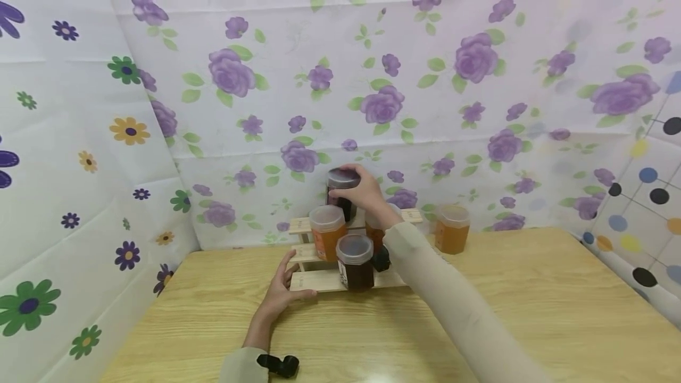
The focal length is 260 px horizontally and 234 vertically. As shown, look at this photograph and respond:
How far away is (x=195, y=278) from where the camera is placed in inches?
25.01

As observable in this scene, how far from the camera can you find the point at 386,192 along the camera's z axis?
2.118 feet

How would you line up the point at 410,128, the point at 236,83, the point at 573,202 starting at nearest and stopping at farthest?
the point at 236,83, the point at 410,128, the point at 573,202

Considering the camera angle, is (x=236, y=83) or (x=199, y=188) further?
(x=199, y=188)

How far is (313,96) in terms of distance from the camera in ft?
1.70

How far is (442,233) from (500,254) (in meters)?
0.16

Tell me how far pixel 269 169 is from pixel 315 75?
0.24m

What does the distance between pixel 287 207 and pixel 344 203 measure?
0.19 metres

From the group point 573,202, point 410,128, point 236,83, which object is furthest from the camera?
point 573,202

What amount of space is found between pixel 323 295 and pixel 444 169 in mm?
413

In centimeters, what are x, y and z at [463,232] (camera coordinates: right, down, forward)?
(27.6, 10.2, 59.6)

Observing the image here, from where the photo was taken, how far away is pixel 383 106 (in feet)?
1.76

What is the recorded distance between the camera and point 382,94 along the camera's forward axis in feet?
1.72

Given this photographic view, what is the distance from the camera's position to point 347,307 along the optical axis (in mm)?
537

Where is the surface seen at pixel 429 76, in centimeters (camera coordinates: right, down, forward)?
(16.8, -24.8, 50.4)

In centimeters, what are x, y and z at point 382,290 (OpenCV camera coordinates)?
(8.5, 23.3, 56.0)

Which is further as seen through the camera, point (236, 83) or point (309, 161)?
point (309, 161)

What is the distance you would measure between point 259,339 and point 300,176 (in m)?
0.37

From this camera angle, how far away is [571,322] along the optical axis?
1.542ft

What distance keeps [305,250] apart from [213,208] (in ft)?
0.86

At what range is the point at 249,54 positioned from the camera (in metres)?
0.47

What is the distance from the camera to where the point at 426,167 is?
60.6 centimetres

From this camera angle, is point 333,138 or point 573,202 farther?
point 573,202
